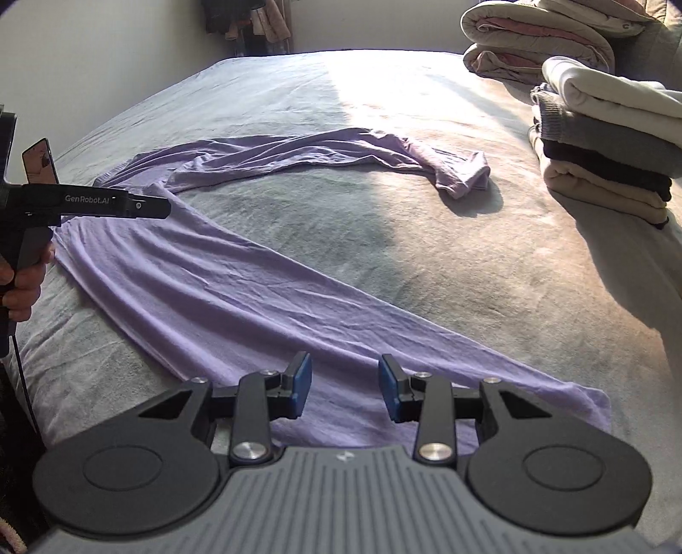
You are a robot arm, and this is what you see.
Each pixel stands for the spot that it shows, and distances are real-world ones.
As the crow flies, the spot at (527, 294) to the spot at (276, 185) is 27.5 centimeters.
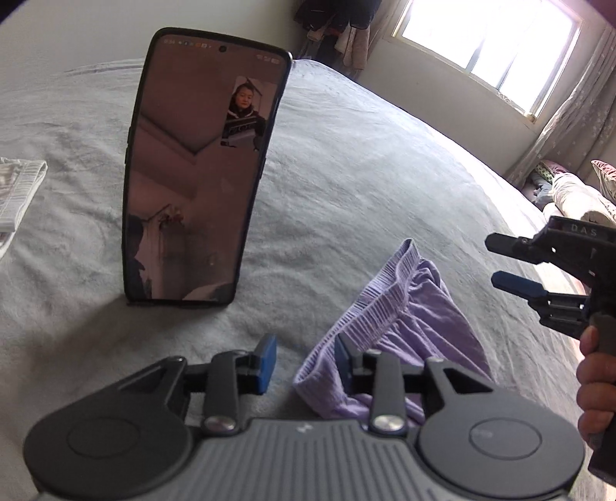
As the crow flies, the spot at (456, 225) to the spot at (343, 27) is 209.7 centimeters.
